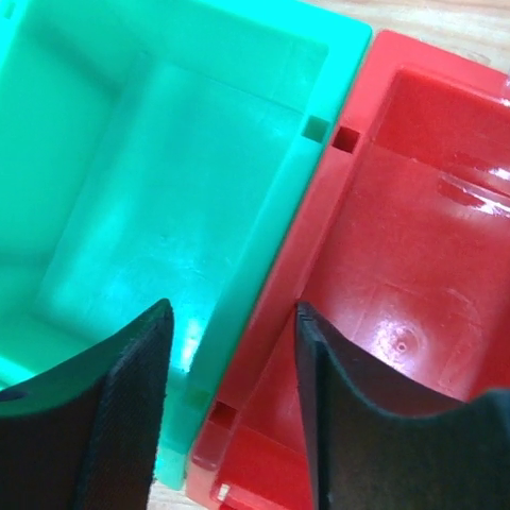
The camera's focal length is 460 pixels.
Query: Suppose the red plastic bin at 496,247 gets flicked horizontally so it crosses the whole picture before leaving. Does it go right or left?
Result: left
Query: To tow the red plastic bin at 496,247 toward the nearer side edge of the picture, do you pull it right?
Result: yes
